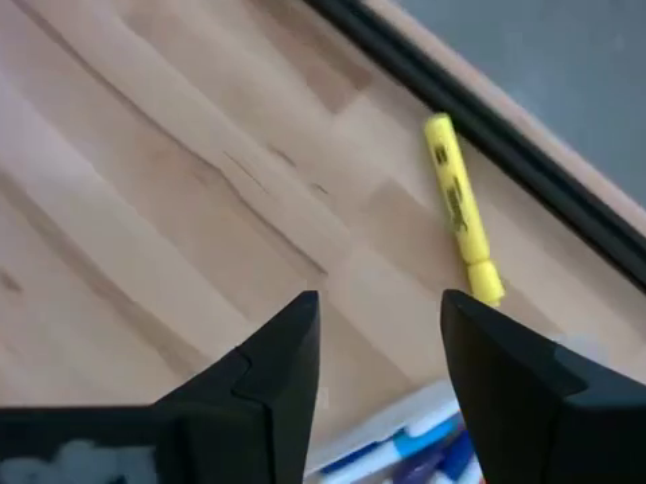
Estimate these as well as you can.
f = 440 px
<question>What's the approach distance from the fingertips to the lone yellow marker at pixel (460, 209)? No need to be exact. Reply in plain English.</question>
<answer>The forward offset of the lone yellow marker at pixel (460, 209) from the gripper's fingertips along the approach axis is 17 cm.</answer>
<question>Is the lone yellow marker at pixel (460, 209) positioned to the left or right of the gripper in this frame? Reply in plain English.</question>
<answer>For alignment with the lone yellow marker at pixel (460, 209), the direction of travel is right.</answer>
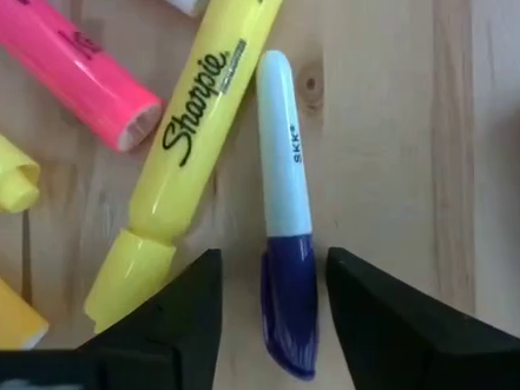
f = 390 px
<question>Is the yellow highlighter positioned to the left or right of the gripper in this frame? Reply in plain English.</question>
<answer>For alignment with the yellow highlighter, the direction of travel is left.</answer>
